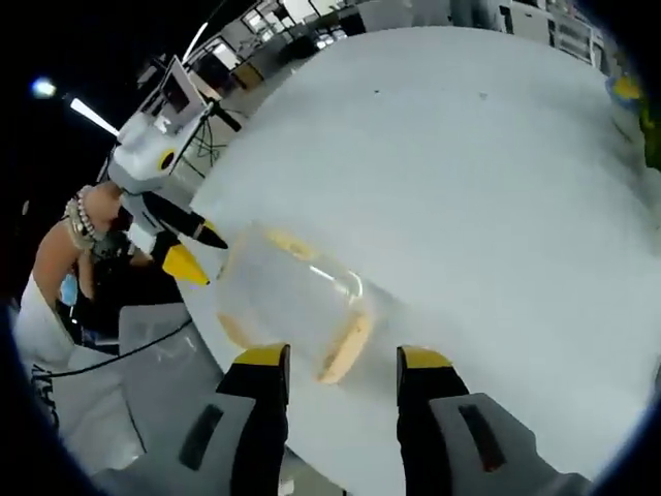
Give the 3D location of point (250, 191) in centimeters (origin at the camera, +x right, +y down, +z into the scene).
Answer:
(-18.1, -12.2, 41.2)

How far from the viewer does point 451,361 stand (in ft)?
0.55

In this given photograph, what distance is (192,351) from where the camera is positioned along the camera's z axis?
0.34 meters

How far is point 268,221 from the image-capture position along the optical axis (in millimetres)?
348

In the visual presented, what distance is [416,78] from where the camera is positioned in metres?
0.33

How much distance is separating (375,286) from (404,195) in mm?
114

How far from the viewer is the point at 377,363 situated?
197 mm

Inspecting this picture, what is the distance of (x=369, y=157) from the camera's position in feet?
0.97

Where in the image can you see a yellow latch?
(346, 348)

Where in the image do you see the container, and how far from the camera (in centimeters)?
(289, 295), 27.5 centimeters

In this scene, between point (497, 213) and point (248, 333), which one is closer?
point (497, 213)

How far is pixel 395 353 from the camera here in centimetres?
19.3

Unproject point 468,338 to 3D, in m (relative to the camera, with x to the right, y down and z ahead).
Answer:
(0.121, 0.081, 0.166)

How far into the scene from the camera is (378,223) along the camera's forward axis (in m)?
0.25

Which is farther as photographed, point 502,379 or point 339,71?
point 339,71

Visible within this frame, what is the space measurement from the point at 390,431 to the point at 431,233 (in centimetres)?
21.5

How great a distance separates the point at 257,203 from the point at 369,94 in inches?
12.47

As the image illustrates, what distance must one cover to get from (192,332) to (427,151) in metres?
0.54
